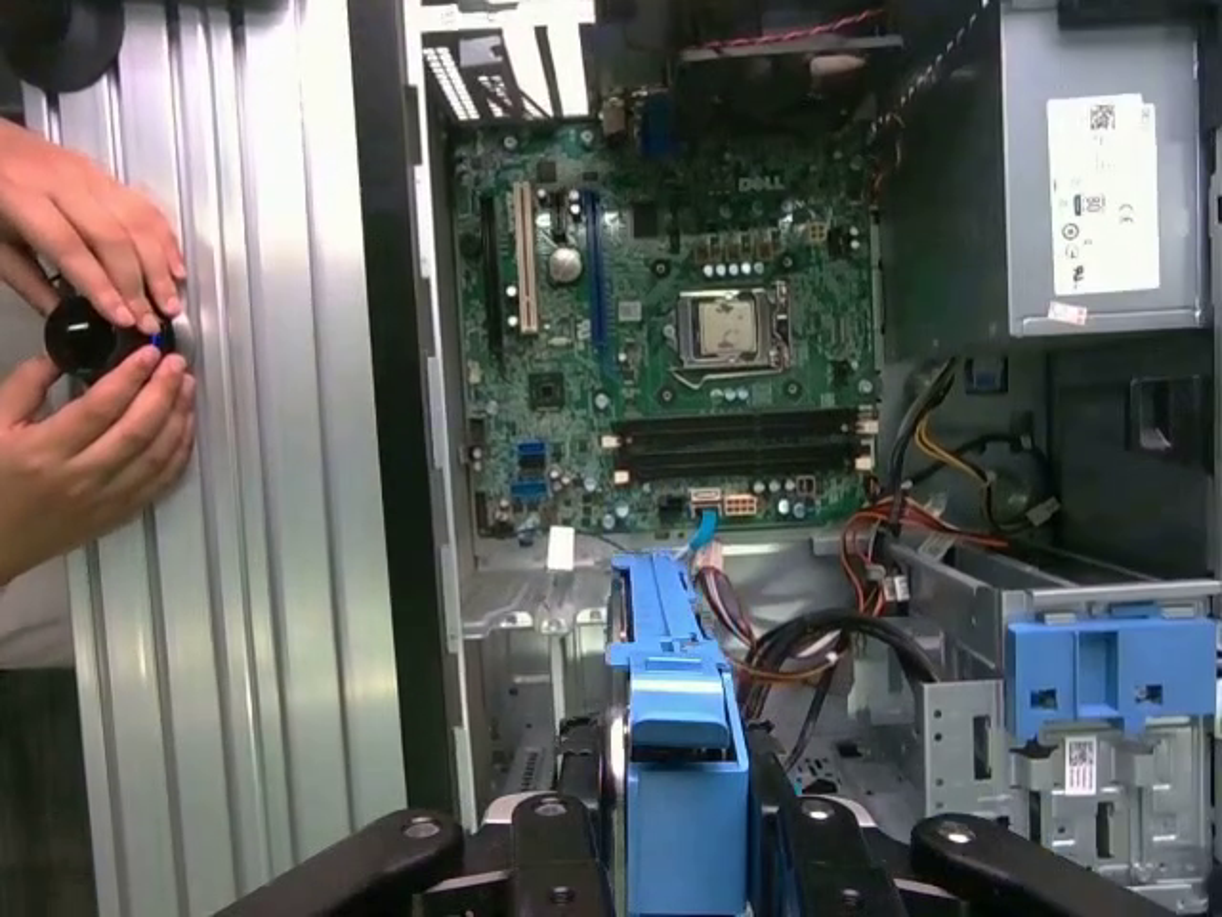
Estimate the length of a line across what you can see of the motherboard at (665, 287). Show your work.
True span ≈ 22.8 cm
Edges: (660, 142), (675, 529)
Apparent span = √((675 - 660)² + (529 - 142)²) = 387 px
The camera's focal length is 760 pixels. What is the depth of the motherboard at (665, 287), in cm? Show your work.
Depth = focal length · true span / apparent span = 760 · 22.8 / 387 = 44.8 cm
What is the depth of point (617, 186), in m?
0.443
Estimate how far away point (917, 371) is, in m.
0.458
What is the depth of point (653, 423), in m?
0.447
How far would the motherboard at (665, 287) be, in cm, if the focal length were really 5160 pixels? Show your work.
Depth = focal length · true span / apparent span = 5160 · 22.8 / 387 = 304.0 cm
